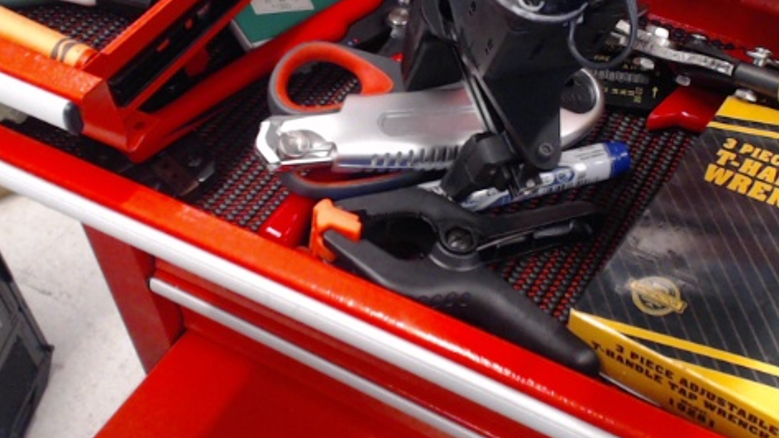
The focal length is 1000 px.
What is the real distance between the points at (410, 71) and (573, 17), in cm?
11.0
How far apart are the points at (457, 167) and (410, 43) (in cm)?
5.5
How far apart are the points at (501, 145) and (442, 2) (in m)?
0.063
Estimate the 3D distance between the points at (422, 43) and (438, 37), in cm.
0.7
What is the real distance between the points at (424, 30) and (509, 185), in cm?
7.1
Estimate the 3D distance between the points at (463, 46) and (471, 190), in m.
0.055
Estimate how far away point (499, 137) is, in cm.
35.7
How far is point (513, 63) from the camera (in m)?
0.345
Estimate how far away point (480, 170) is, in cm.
35.8
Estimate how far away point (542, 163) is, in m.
0.340
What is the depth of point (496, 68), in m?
0.344
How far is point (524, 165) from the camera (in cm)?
35.2
